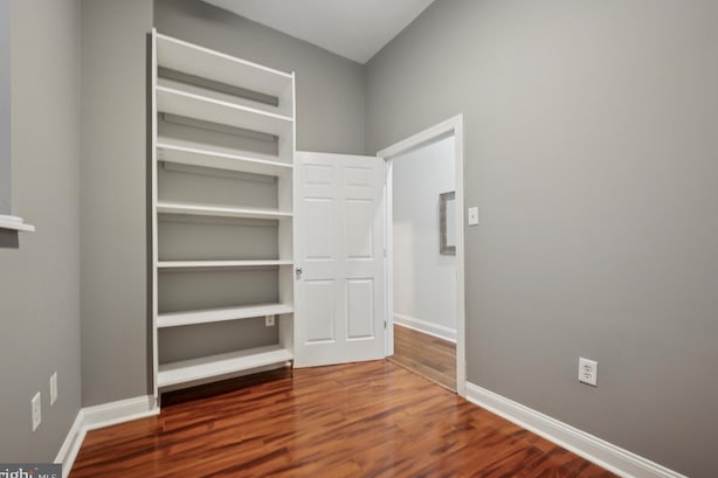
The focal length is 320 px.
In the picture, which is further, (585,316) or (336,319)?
(336,319)

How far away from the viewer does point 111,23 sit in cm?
193

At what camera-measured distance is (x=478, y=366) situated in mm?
2218

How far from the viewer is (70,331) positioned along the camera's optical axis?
5.42 feet

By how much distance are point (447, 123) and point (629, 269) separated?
1.54 m

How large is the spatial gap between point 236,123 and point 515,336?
8.55ft

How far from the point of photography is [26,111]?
121cm

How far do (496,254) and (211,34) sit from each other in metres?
2.85

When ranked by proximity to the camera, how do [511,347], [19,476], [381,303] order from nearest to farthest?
[19,476] → [511,347] → [381,303]

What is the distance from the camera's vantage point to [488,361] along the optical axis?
2.16 metres

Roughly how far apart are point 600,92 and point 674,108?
1.06 ft

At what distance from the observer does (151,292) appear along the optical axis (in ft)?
6.61

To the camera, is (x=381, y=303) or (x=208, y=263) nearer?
(x=208, y=263)

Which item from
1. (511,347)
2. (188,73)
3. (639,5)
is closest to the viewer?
(639,5)

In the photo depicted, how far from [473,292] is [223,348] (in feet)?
6.70

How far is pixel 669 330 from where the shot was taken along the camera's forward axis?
4.59 ft

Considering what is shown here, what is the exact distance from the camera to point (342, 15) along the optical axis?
9.11ft

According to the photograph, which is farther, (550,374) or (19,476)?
(550,374)

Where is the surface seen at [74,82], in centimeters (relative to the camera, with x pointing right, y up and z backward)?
(-160, 88, -176)

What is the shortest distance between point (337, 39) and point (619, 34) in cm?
233

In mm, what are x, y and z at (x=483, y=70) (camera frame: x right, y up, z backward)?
(861, 1167, -2213)

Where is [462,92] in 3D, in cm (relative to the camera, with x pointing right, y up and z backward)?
(77, 108, -237)

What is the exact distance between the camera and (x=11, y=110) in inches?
43.4
